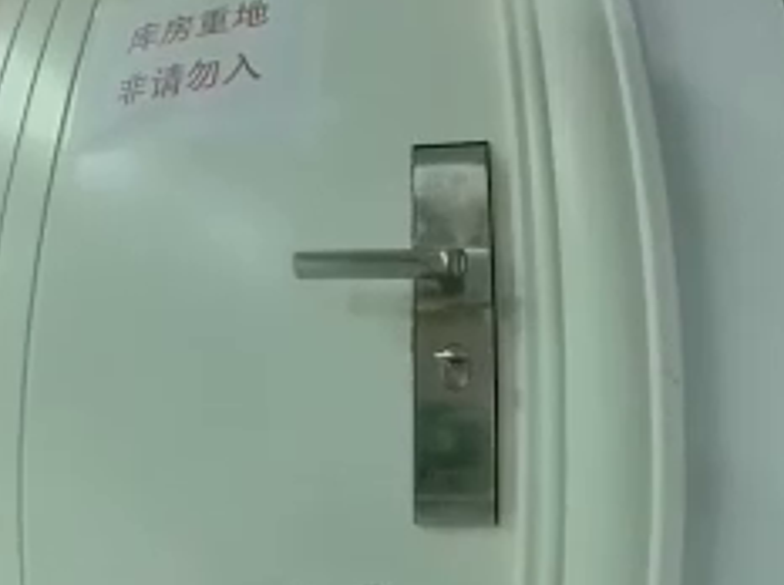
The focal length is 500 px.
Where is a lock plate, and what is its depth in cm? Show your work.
Pixel: (452, 334)
Opposite edges: (452, 142), (457, 526)
Size in pixels = √((457 − 452)² + (526 − 142)²) = 384 px
Real size ≈ 34.4 cm
Depth = focal length × real size / size in pixels = 500 × 34.4 / 384 = 44.8 cm
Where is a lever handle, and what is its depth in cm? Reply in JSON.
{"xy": [371, 263], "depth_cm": 38.3}
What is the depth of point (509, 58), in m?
0.430
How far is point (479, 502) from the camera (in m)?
0.407
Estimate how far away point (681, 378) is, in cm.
34.8
